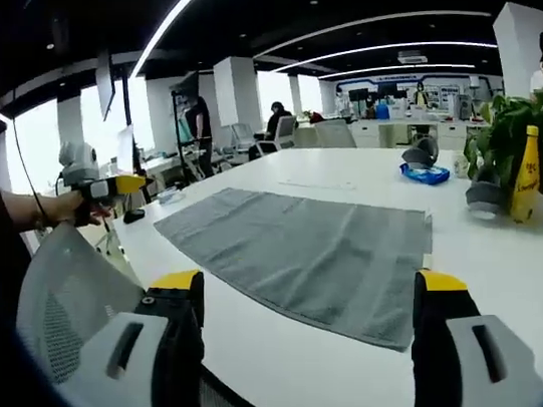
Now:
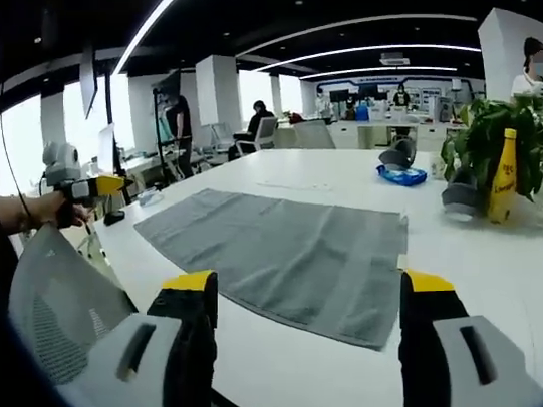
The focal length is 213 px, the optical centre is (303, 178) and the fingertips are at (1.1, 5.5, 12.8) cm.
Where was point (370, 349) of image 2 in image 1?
[393, 350]
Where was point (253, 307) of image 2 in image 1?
[276, 307]
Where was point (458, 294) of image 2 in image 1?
[471, 294]
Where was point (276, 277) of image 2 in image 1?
[299, 276]
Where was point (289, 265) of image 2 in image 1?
[313, 264]
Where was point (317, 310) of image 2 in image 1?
[340, 310]
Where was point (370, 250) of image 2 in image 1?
[395, 249]
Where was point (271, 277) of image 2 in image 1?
[294, 276]
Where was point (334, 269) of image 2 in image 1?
[358, 268]
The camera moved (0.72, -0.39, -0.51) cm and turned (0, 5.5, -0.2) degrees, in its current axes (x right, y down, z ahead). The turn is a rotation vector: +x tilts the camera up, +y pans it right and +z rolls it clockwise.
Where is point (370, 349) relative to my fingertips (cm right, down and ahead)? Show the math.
In image 1: (393, 350)
Lens distortion: too large to triangulate
Depth by eye ~ 17.0 cm
Right of the camera ~ 7.5 cm
Down from the camera ~ 19.1 cm
Offset = (right, down, depth) - fingertips = (7.5, 19.1, 17.0) - (1.1, 5.5, 12.8) = (6.4, 13.6, 4.2) cm
Between the fingers? no
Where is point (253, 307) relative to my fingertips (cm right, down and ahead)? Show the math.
In image 1: (276, 307)
Lens distortion: too large to triangulate
Depth by eye ~ 24.8 cm
Right of the camera ~ -6.9 cm
Down from the camera ~ 17.8 cm
Offset = (right, down, depth) - fingertips = (-6.9, 17.8, 24.8) - (1.1, 5.5, 12.8) = (-8.0, 12.3, 12.0) cm
Between the fingers? no
